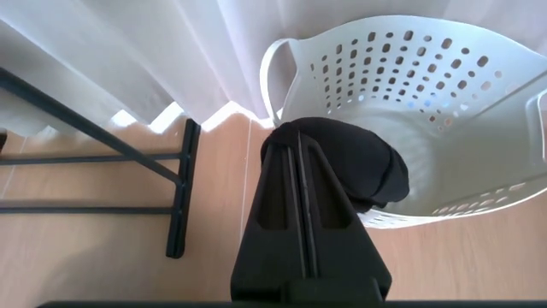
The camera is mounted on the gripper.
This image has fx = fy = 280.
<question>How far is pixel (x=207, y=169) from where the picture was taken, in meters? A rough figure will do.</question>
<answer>0.82 m</answer>
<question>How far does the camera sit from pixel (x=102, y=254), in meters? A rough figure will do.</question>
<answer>0.77 m</answer>
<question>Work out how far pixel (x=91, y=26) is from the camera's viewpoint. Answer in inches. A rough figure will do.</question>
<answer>23 in</answer>
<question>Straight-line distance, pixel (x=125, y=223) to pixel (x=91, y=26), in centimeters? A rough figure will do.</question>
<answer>52 cm</answer>
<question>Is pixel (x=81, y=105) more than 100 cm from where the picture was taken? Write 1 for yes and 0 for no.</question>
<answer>0</answer>
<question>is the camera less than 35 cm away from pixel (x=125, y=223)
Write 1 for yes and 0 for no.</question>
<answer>0</answer>
